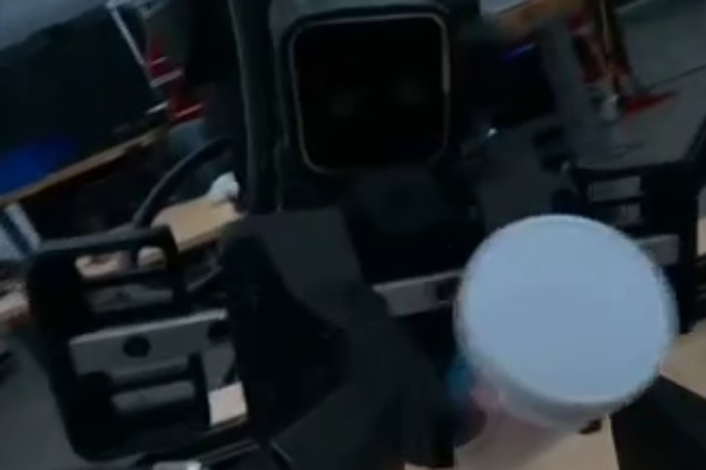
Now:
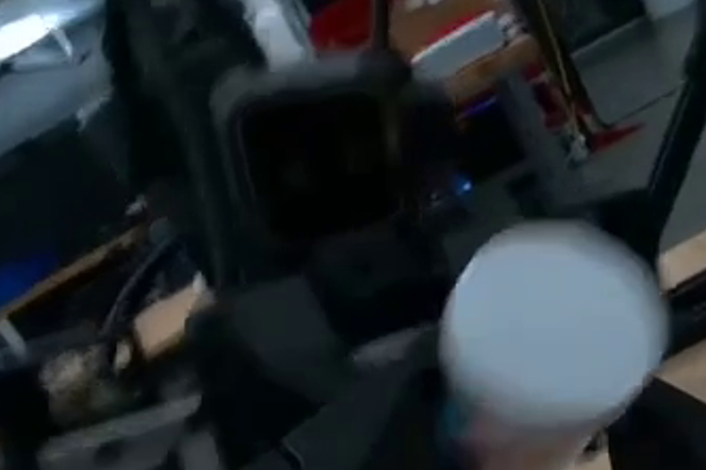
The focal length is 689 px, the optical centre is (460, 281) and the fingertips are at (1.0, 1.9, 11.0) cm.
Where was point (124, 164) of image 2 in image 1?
[179, 63]
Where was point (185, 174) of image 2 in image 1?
[238, 83]
